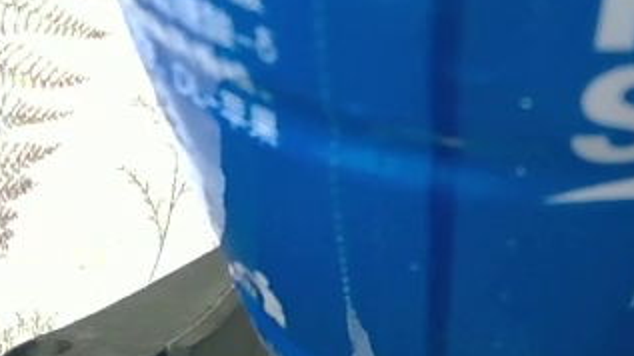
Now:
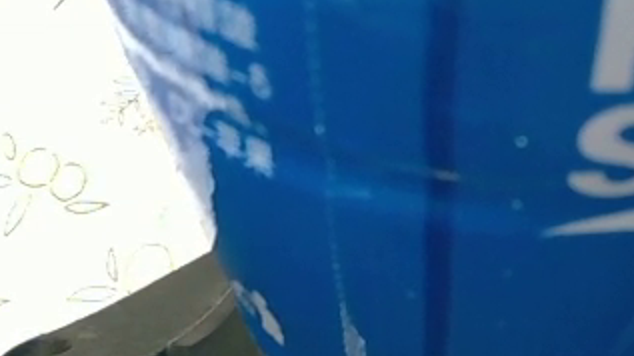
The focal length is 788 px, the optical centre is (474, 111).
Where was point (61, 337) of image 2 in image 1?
on the gripper
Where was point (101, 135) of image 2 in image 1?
out of view
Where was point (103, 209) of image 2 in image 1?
out of view
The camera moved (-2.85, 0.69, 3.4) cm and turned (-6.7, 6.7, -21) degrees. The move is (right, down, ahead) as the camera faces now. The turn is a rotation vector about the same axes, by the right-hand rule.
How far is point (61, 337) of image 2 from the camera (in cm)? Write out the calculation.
Match in image 1: it moves with the camera, so can't triangulate
Depth ≈ 7.7 cm
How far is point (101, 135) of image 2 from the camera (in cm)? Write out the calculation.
Match in image 1: out of view, so can't triangulate
Depth ≈ 18.8 cm
